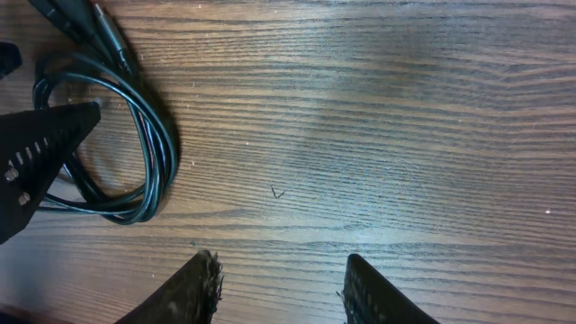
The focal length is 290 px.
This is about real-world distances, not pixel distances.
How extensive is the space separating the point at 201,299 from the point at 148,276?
0.218 metres

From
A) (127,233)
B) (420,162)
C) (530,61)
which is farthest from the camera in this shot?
(127,233)

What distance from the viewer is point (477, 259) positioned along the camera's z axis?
163 mm

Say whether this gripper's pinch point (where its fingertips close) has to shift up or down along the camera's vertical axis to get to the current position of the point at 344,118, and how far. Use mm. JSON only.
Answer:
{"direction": "up", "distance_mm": 57}

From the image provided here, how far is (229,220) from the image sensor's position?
0.661ft

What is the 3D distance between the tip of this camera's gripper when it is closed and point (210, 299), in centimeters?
2.6

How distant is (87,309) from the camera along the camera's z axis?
0.304 meters

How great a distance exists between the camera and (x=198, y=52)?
0.527 feet

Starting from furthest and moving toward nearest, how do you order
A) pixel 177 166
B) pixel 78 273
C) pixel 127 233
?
pixel 78 273
pixel 127 233
pixel 177 166

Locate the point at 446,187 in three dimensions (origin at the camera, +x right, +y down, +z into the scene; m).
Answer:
(0.084, 0.014, 0.152)

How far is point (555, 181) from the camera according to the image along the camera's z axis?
0.447ft

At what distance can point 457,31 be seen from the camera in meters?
0.125

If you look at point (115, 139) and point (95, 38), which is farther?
point (115, 139)

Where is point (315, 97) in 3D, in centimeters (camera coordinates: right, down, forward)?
(1.6, -3.3, 15.3)

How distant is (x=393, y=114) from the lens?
5.71 inches

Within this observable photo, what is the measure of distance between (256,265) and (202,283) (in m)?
0.145

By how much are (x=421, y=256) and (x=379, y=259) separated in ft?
0.080

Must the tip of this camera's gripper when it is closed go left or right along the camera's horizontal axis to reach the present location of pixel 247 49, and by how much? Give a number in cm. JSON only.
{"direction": "left", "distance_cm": 1.9}

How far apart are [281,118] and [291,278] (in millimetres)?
117

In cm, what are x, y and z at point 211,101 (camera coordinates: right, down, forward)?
(-4.3, -3.5, 17.0)

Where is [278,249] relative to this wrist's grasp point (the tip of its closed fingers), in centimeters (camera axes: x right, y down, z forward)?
(-0.5, 2.6, 10.5)

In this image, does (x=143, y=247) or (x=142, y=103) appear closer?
(x=142, y=103)

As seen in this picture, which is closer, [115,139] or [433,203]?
[433,203]

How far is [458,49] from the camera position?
0.127 m

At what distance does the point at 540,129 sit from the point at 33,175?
25.6 cm

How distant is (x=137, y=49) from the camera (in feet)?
0.558

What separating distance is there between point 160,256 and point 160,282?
32 millimetres
